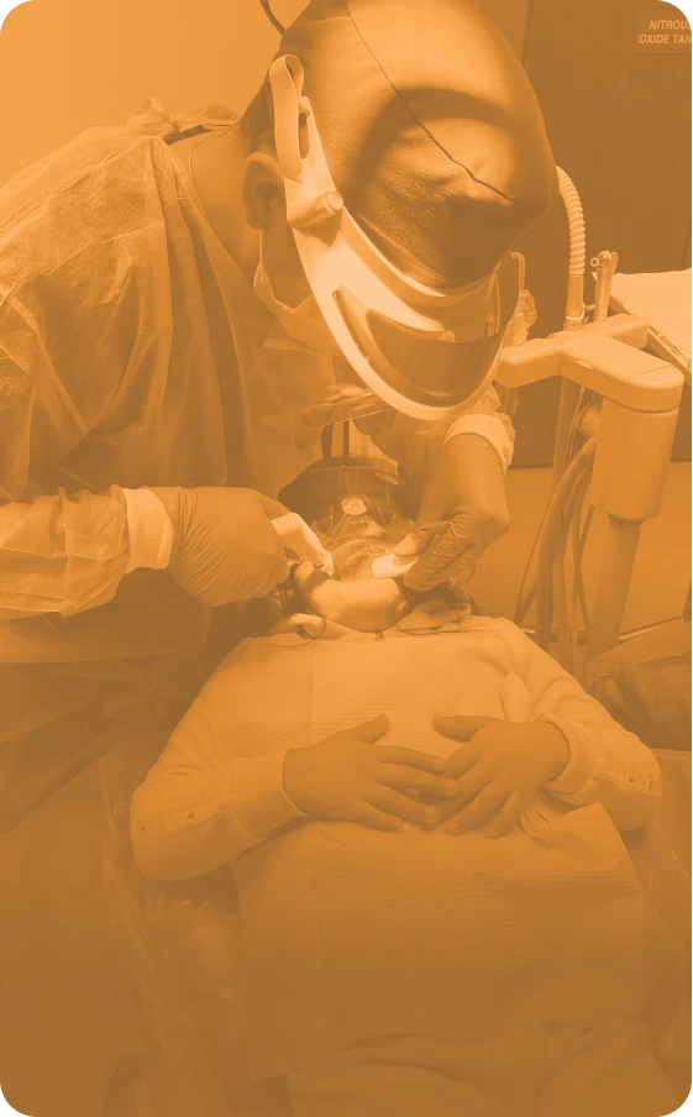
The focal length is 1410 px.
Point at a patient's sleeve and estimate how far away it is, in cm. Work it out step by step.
Position in the image: (589, 743)
Endpoints: (508, 622), (646, 822)
Span in the image = √((646 - 508)² + (822 - 622)²) = 243 px
Actual span ≈ 26.9 cm
Distance from the camera = focal length × actual span / span in the image = 1410 × 26.9 / 243 = 156.1 cm
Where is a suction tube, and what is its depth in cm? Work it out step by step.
Position in the image: (575, 252)
Endpoints: (560, 167), (577, 329)
Span in the image = √((577 - 560)² + (329 - 167)²) = 163 px
Actual span ≈ 18.1 cm
Distance from the camera = focal length × actual span / span in the image = 1410 × 18.1 / 163 = 156.6 cm
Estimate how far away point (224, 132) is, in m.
1.483
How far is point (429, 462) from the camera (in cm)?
175.4
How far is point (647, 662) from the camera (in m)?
1.681
